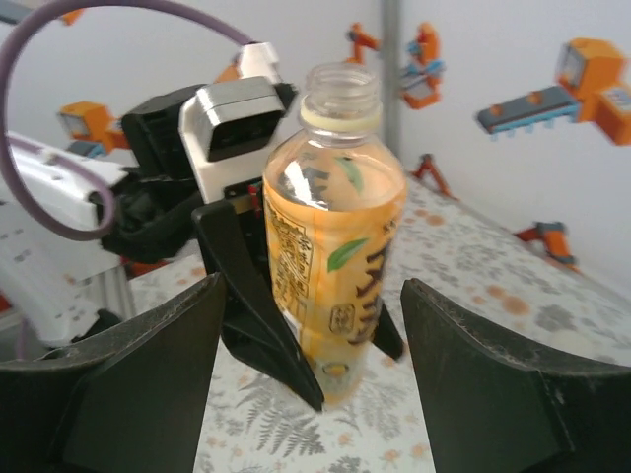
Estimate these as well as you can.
How much jaw opening does the bottle require, in mm? Digits only. 59
